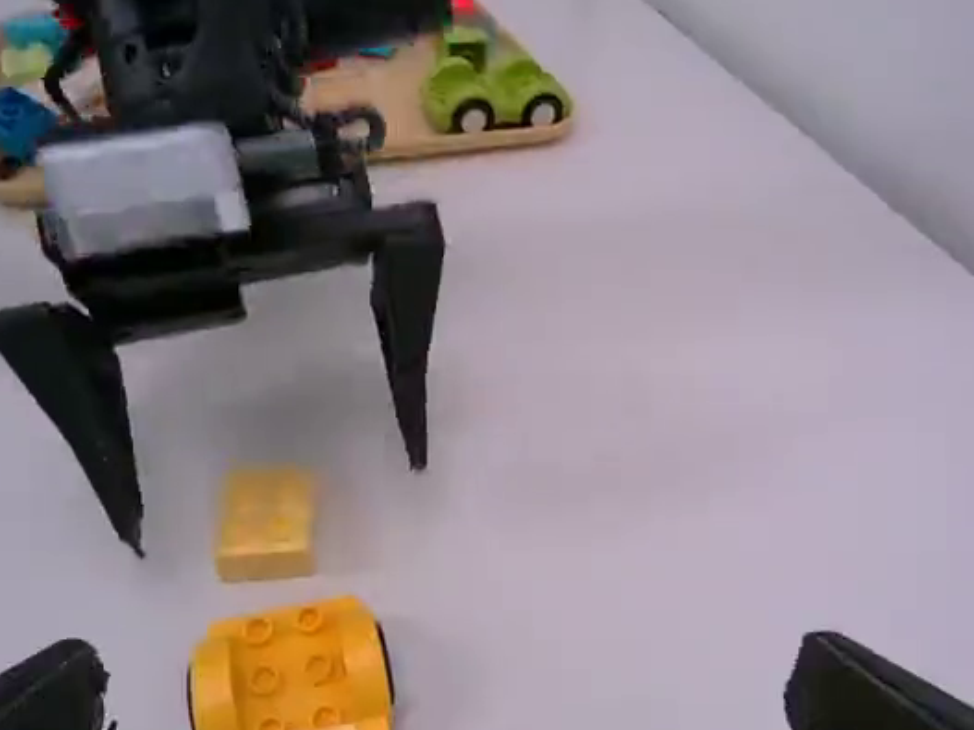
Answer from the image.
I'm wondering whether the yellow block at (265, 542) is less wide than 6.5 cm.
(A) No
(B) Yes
B
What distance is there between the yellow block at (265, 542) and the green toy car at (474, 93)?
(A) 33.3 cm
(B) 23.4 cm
A
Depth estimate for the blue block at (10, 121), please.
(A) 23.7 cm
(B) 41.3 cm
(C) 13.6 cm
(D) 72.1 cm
B
